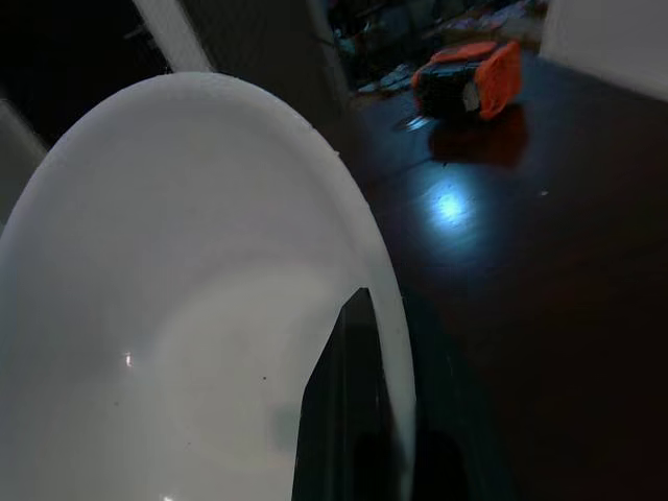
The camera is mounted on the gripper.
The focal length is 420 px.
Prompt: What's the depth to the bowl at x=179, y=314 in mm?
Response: 146 millimeters.

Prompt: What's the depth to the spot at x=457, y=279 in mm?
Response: 272 millimeters.

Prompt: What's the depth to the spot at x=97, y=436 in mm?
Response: 135 millimeters.

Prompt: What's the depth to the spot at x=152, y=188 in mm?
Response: 122 millimeters.

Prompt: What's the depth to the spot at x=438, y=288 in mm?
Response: 271 millimeters.

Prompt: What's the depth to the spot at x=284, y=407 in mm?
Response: 123 millimeters.

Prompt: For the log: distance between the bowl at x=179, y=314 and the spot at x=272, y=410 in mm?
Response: 48 millimeters.

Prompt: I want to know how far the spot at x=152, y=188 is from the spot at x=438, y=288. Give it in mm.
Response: 195 millimeters.

